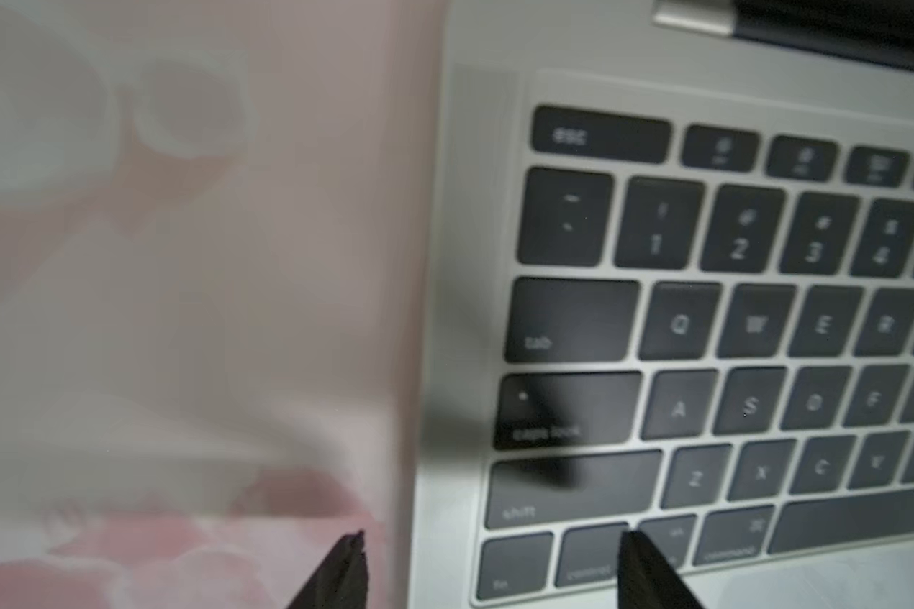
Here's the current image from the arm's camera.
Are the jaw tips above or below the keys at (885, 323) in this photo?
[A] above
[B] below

[B] below

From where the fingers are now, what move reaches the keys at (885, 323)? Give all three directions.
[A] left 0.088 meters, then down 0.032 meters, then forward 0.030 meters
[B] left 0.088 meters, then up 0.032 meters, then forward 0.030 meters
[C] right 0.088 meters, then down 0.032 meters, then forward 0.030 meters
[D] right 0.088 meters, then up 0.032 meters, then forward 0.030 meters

[D] right 0.088 meters, then up 0.032 meters, then forward 0.030 meters

